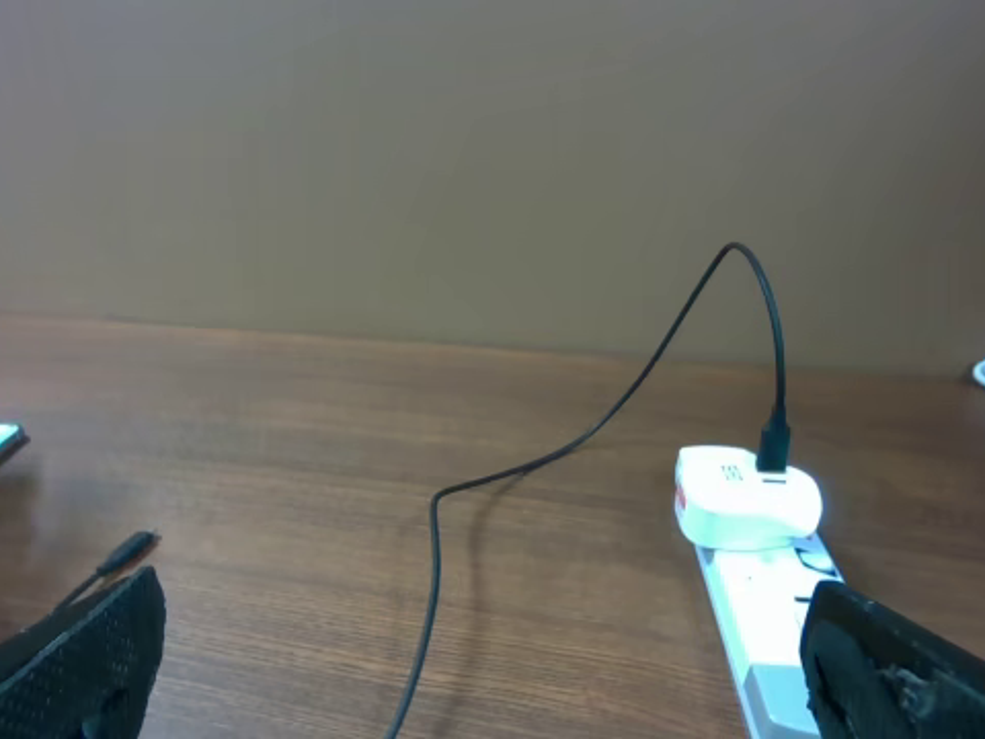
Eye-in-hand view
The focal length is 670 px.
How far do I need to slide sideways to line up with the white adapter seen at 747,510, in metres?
0.130 meters to the right.
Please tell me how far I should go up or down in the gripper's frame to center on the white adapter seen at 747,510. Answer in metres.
0.130 meters down.
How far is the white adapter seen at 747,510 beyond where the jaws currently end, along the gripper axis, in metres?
Roughly 0.200 meters.
